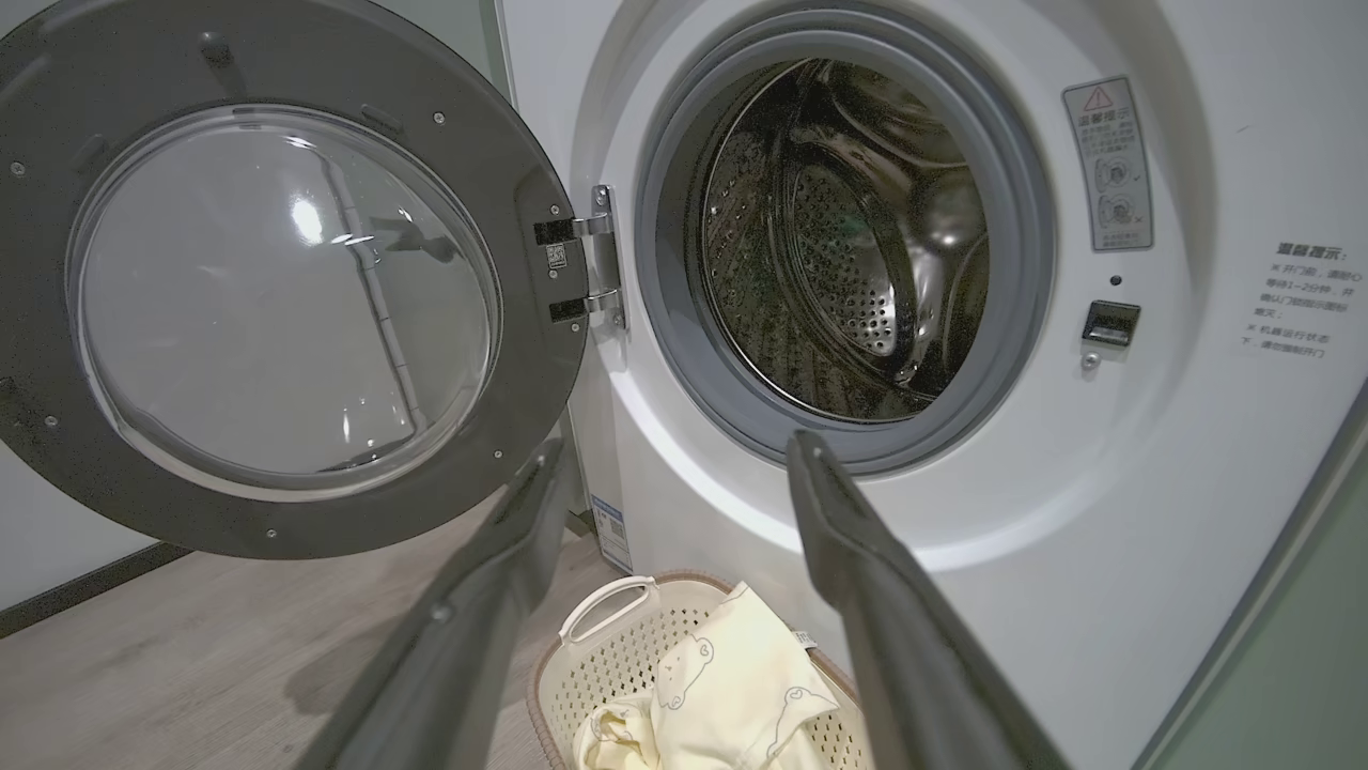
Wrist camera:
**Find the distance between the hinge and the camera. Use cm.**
51.9

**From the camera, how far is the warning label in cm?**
24.4

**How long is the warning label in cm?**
8.2

